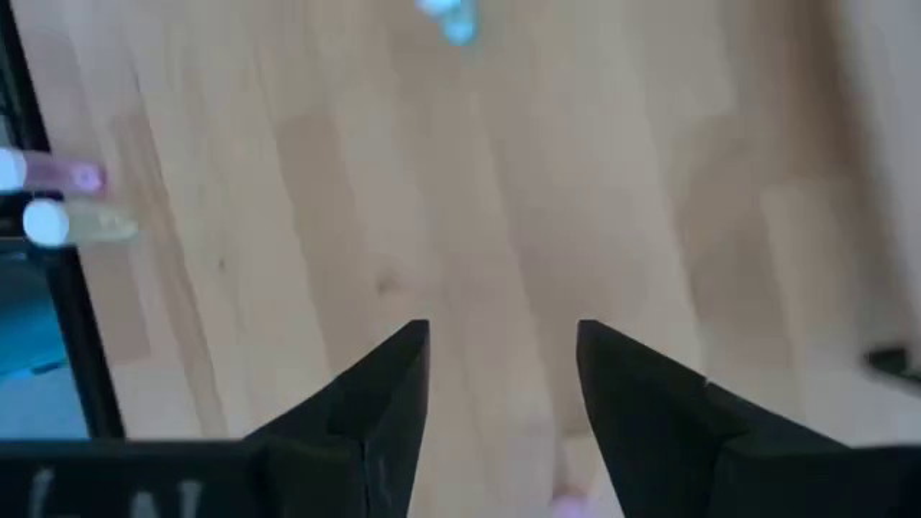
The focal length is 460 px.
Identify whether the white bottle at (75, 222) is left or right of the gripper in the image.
left
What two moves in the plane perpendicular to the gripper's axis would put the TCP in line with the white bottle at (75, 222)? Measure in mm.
left 259 mm; down 28 mm
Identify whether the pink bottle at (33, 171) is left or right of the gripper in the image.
left
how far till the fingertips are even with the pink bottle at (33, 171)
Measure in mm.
203 mm
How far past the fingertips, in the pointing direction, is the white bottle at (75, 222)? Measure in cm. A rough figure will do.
19 cm
